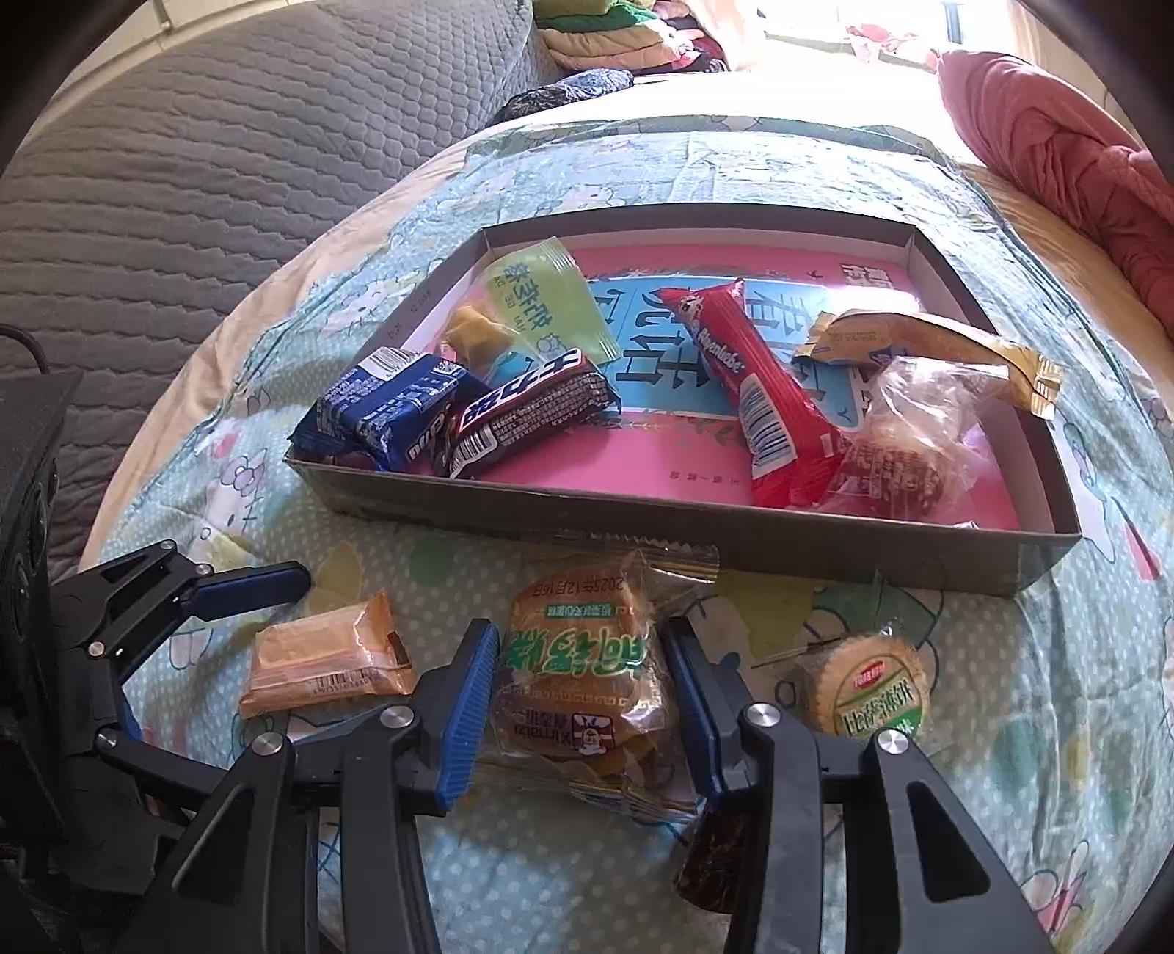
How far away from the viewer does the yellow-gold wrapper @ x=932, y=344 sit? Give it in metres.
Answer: About 0.117 metres
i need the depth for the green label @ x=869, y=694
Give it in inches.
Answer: About 3.3 inches
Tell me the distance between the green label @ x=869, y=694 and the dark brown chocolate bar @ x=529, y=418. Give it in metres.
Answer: About 0.140 metres
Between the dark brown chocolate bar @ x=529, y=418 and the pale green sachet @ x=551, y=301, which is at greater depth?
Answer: The pale green sachet
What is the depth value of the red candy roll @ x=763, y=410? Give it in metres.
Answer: About 0.132 metres
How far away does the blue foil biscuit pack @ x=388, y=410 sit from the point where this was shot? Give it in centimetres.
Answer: About 15.9 centimetres
